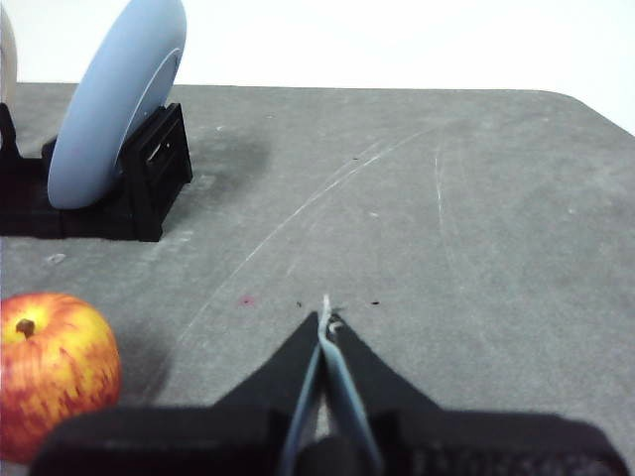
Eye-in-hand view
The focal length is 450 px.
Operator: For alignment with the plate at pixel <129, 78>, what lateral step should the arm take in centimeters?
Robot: 12.5 left
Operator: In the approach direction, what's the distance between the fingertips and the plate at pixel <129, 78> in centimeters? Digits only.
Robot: 19.1
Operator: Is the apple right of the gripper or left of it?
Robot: left
